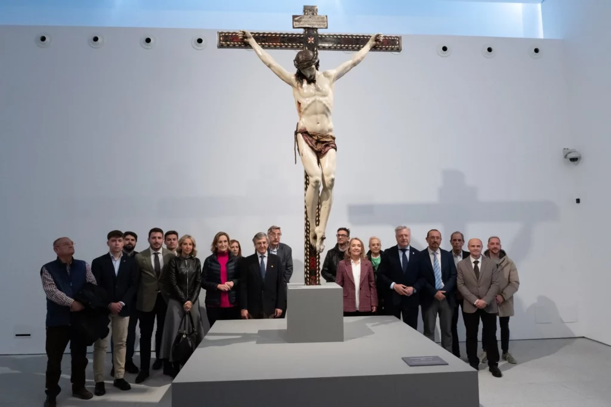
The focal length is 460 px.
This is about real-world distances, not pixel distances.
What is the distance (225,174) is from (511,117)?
3972 mm

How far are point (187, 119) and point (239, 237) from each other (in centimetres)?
169

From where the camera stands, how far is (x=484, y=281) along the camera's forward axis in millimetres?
4469

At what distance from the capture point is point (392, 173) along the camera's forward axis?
19.9ft

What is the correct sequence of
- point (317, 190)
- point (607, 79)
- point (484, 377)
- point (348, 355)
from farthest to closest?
point (607, 79) > point (484, 377) > point (317, 190) > point (348, 355)

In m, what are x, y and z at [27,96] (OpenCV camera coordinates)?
(-3.52, -1.35, 5.79)

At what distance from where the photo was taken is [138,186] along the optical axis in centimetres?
579

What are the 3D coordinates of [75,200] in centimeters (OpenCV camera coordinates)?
(-287, -4, 570)

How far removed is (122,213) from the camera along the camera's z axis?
18.8 feet

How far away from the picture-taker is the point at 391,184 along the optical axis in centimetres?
604

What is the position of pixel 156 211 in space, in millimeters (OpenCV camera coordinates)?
(-1890, 102, 5777)

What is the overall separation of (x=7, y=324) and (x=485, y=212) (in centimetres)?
618

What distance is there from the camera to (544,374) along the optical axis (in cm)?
443

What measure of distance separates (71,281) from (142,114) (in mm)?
2814

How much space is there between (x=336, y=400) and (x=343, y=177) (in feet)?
12.4

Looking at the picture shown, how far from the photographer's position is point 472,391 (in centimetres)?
255

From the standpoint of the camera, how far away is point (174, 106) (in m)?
5.96

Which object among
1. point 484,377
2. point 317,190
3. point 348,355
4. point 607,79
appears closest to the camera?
point 348,355

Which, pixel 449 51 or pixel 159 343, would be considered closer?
pixel 159 343

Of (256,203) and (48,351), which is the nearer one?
(48,351)

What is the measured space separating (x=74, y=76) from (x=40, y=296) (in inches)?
110

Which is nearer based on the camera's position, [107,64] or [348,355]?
[348,355]

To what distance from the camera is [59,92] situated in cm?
584
